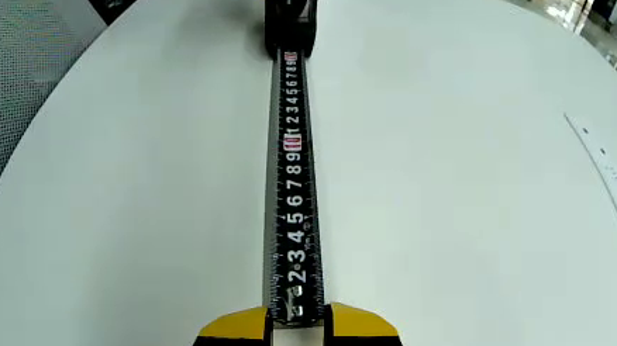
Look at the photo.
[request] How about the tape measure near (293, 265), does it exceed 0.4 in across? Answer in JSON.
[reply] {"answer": true}
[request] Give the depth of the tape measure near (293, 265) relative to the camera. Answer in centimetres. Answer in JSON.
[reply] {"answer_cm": 12.9}
